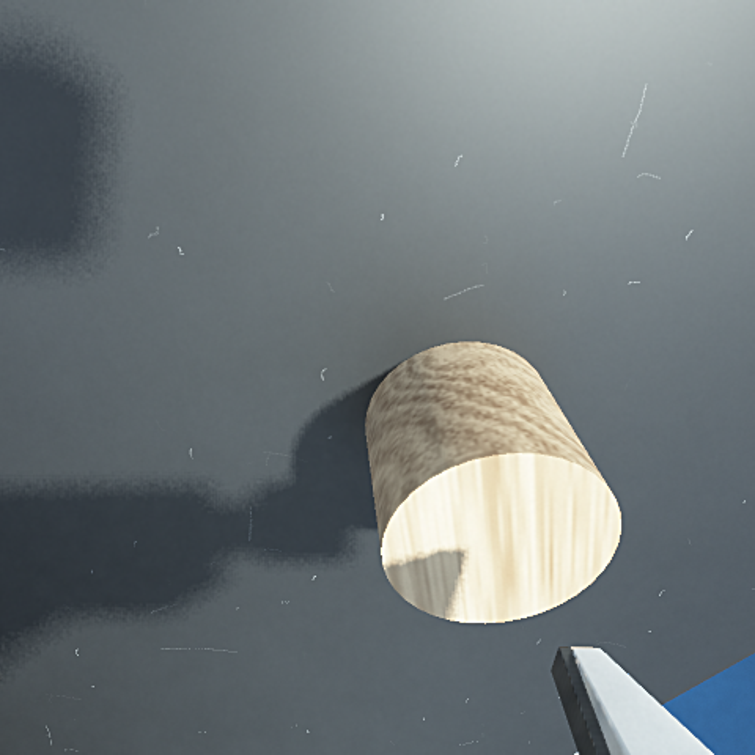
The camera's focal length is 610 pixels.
Robot, is the cylinder under 6 inches from your finger tips?
yes
In this picture, the spot at x=117, y=394 is left of the gripper or right? Reply in plain English.
Relative to my fingers, the spot at x=117, y=394 is on my left.
Does the end effector need a leftward or rightward shift to align with the spot at x=327, y=46? Reply in plain English.
To reach the spot at x=327, y=46, the hand has to go right.
